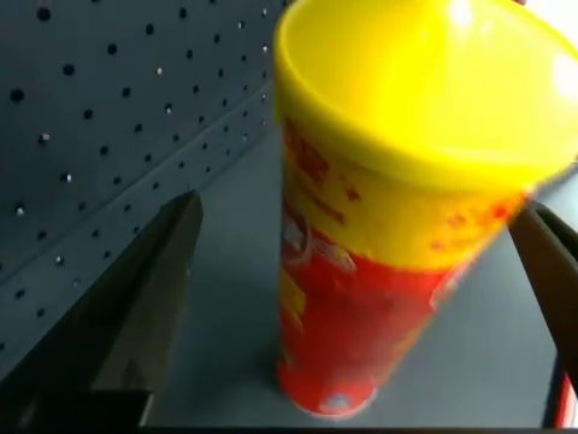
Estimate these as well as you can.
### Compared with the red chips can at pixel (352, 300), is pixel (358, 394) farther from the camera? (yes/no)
yes

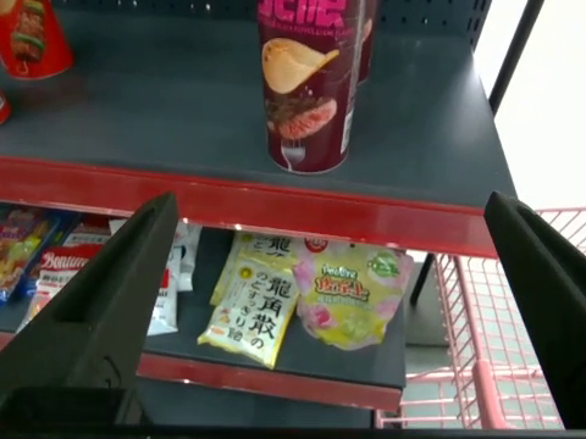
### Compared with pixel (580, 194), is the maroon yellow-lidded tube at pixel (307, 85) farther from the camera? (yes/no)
no

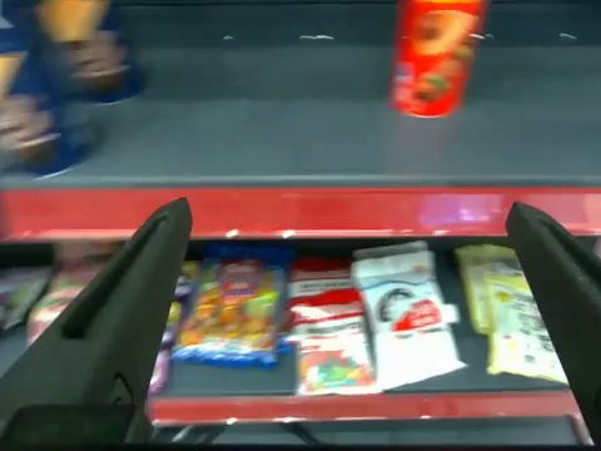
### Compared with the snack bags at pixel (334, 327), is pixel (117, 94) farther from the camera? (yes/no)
no

